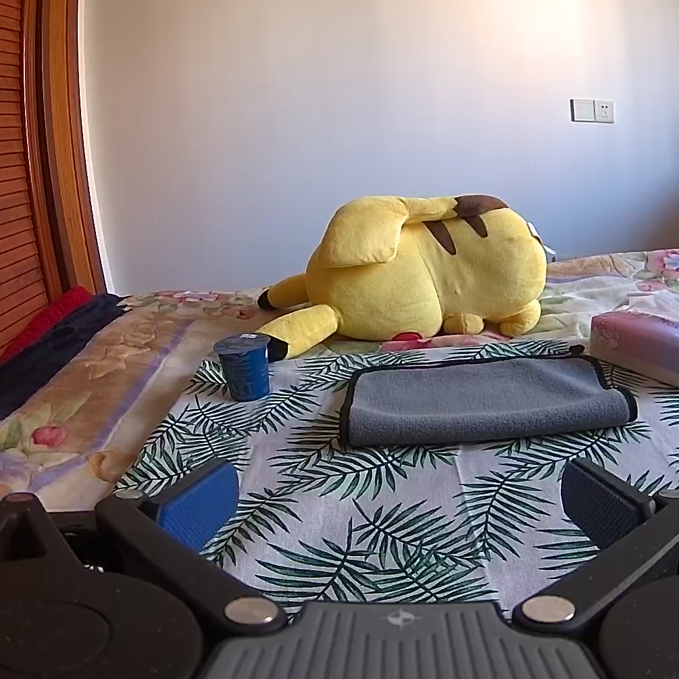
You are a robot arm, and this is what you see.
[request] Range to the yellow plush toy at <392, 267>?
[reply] 73.0 centimeters
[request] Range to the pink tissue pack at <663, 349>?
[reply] 53.2 centimeters
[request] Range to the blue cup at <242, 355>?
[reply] 54.0 centimeters
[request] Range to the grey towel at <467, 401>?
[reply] 51.6 centimeters
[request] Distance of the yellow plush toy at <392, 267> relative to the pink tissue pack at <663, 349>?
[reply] 39.3 centimeters
